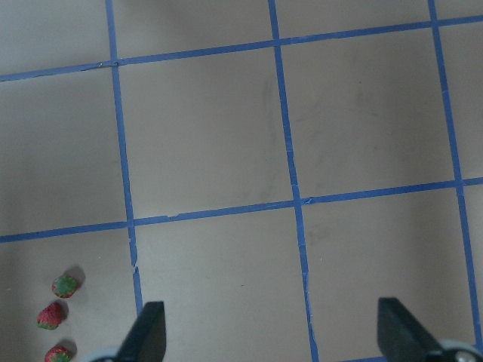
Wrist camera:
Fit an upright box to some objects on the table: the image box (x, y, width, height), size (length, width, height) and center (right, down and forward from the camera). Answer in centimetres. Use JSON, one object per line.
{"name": "red strawberry", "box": [51, 275, 27, 24], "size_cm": [2.9, 2.6, 2.9], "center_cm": [-24.4, 14.6, 49.1]}
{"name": "red strawberry", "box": [37, 302, 26, 28], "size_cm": [3.1, 2.3, 2.7], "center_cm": [-26.7, 19.1, 49.0]}

